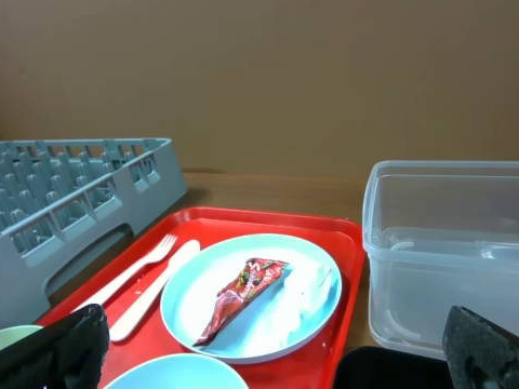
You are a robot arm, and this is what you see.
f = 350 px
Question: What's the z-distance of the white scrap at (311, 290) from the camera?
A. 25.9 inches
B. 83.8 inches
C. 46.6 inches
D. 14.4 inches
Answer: D.

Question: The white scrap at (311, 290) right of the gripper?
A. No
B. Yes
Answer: B.

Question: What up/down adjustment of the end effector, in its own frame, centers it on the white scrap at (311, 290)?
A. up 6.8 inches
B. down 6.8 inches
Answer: B.

